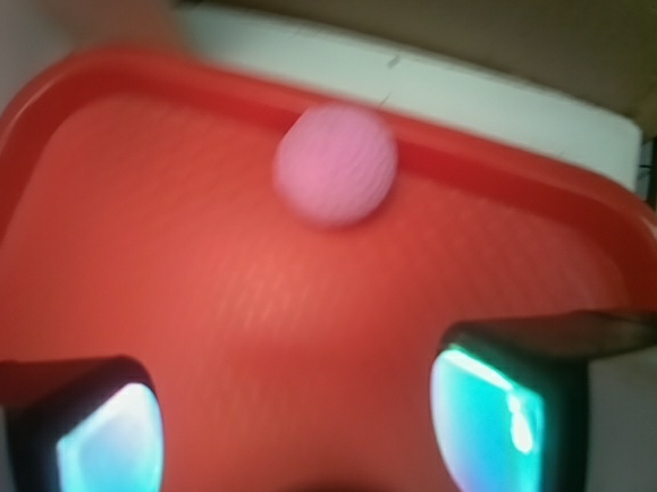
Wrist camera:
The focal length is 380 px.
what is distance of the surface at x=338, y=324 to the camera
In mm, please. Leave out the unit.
152
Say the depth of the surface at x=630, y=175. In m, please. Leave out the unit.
0.169
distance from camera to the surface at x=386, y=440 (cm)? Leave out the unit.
14.3
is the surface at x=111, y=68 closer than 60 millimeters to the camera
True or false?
false
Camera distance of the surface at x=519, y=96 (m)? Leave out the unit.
0.176
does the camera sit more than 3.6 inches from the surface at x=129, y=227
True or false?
true
